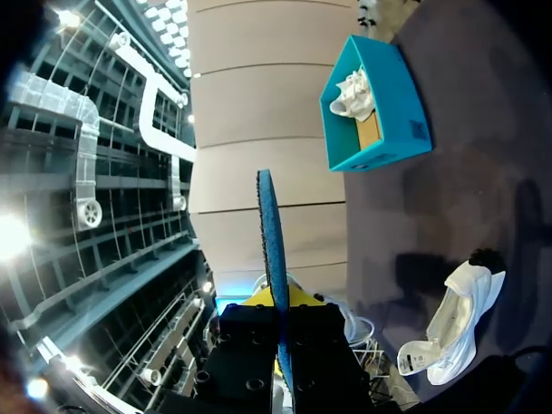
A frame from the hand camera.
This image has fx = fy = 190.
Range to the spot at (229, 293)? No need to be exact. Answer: 1.9 metres
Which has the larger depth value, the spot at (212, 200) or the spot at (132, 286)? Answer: The spot at (132, 286)
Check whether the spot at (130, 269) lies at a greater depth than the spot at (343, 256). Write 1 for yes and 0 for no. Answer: 1
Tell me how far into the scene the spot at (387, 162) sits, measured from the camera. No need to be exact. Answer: 0.5 metres
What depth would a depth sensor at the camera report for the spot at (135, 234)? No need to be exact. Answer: 4.5 metres
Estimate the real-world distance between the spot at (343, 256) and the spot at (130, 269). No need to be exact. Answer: 5.6 metres
